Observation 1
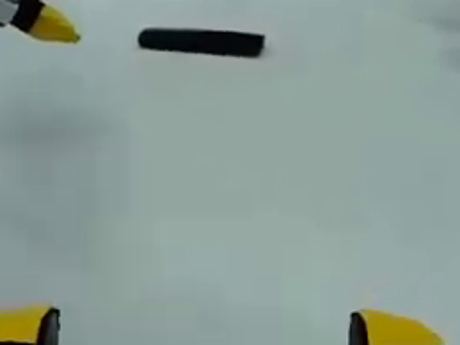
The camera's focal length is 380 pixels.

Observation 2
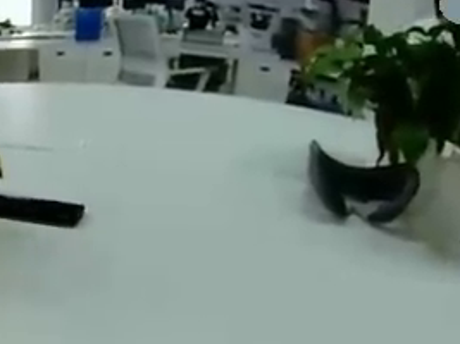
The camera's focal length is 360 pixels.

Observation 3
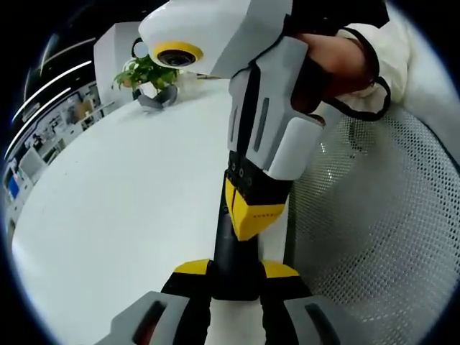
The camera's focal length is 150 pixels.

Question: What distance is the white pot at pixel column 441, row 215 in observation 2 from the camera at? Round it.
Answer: Approx. 45 cm.

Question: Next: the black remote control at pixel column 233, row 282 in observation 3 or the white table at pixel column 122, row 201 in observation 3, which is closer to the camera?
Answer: The black remote control.

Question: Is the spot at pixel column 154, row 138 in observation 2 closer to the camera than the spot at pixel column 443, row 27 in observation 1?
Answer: No.

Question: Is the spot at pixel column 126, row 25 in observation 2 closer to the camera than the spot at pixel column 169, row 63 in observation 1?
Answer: No.

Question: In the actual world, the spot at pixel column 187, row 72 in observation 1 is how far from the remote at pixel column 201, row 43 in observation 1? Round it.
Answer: Approx. 5 cm.

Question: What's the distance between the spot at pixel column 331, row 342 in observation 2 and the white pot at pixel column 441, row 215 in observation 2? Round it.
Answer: Approx. 29 cm.

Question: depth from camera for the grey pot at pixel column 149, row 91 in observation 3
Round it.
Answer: Approx. 51 cm.

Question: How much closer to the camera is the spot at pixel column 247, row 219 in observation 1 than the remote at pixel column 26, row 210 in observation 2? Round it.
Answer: 12 cm.

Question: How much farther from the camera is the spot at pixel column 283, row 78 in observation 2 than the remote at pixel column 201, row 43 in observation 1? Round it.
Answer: 208 cm.

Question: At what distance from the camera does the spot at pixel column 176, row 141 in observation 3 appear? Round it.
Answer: Approx. 28 cm.

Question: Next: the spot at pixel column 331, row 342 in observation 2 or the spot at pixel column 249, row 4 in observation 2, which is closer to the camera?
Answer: The spot at pixel column 331, row 342 in observation 2.

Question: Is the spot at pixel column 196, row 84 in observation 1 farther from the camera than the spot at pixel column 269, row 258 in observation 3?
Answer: Yes.

